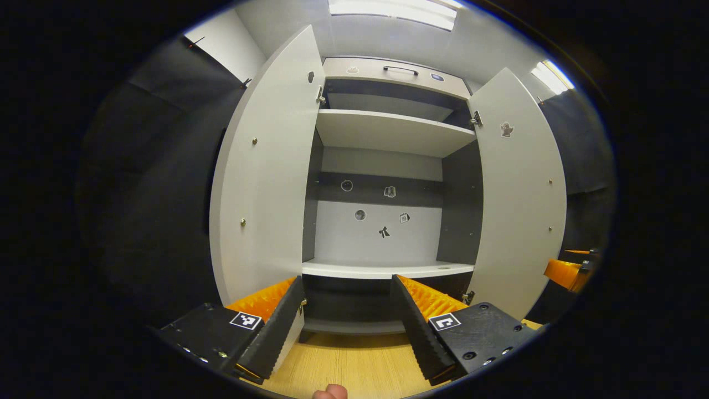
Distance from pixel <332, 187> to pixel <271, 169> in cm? 44.1 centimetres
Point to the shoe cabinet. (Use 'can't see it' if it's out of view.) <388, 165>
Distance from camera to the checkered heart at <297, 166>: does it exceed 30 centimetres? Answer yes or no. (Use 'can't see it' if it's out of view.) can't see it
